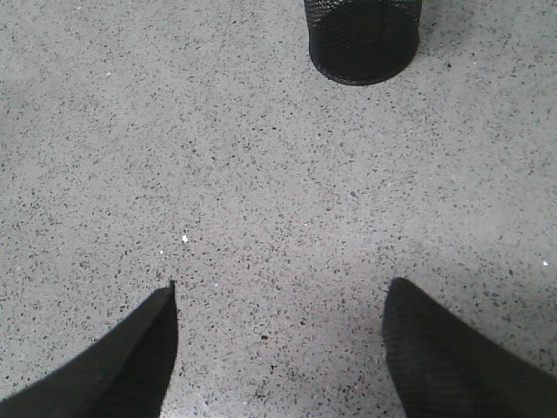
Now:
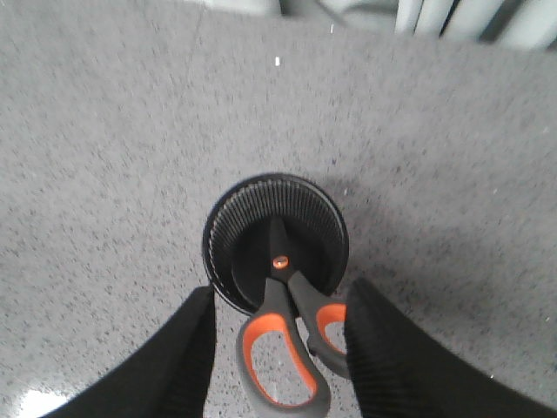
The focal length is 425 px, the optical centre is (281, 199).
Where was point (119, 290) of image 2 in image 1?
[201, 79]
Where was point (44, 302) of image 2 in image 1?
[131, 95]
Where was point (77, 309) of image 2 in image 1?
[161, 98]
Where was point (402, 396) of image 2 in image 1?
on the gripper
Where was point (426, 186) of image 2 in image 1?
out of view
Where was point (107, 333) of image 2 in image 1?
[191, 113]
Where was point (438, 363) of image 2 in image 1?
on the gripper
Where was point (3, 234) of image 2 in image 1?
[94, 49]
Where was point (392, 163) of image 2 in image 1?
out of view
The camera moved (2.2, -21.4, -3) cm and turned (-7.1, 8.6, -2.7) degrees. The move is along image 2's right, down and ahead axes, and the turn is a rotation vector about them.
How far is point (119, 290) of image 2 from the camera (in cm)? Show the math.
In image 1: (201, 79)
Lens distortion: small
Corrected for the turn = (201, 79) rotated by (7.1, -8.6, 2.7) degrees = (135, 8)
Disparity in y = 8 - 290 = -282 px
Pixels from centre = 8 - 199 = -191 px
Depth = (focal length * move down - pixels from centre * move ahead) / disparity = (425 * (-21.4) - (-191) * (-3)) / (-282) = (-9095 - 573) / (-282) = -9668 / (-282) = 34.3 cm
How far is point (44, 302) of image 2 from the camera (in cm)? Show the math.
In image 1: (131, 95)
Lens distortion: small
Corrected for the turn = (131, 95) rotated by (7.1, -8.6, 2.7) degrees = (53, 18)
Disparity in y = 18 - 302 = -284 px
Pixels from centre = 18 - 199 = -181 px
Depth = (focal length * move down - pixels from centre * move ahead) / disparity = (425 * (-21.4) - (-181) * (-3)) / (-284) = (-9095 - 543) / (-284) = -9638 / (-284) = 33.9 cm
